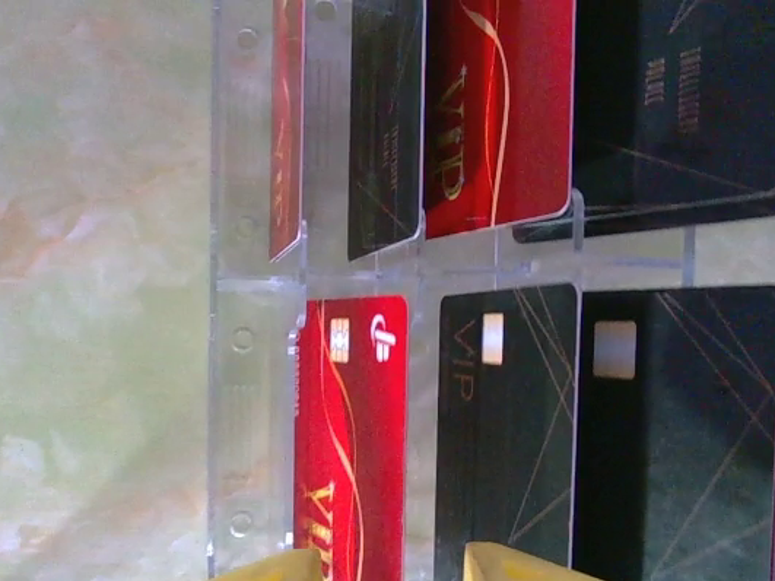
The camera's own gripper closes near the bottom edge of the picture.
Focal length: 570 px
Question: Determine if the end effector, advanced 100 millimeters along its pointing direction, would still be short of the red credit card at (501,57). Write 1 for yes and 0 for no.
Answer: 0

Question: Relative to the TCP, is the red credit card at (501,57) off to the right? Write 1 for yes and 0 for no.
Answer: 1

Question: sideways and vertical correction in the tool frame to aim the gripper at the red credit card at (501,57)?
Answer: 23 millimeters right, 78 millimeters up

